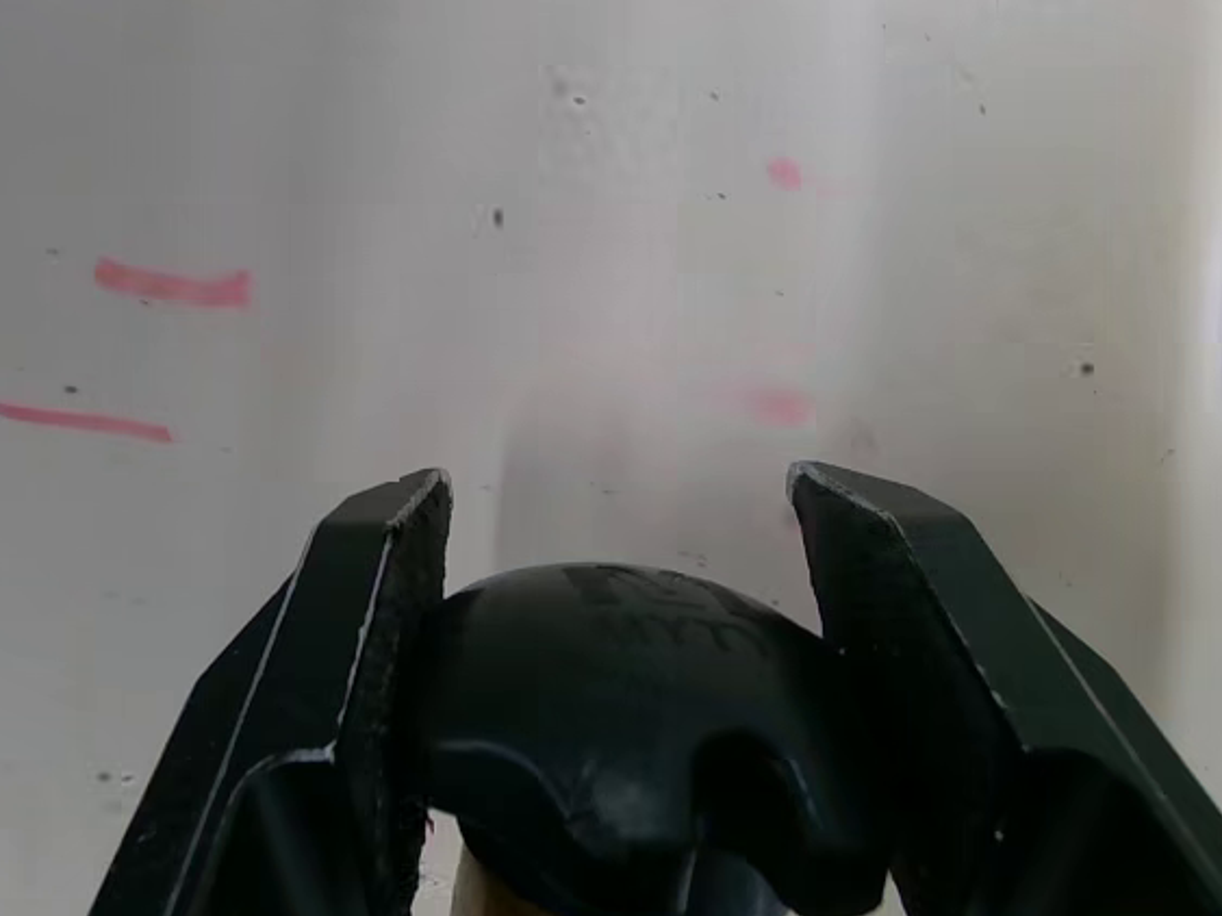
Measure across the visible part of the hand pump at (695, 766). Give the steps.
Real size ~ 4.0 cm
Edges: (406, 766), (886, 766)
Size in the image = 886 - 406 = 480 px
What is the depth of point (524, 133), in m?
0.135
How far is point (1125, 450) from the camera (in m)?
0.142
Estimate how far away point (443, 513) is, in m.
0.092
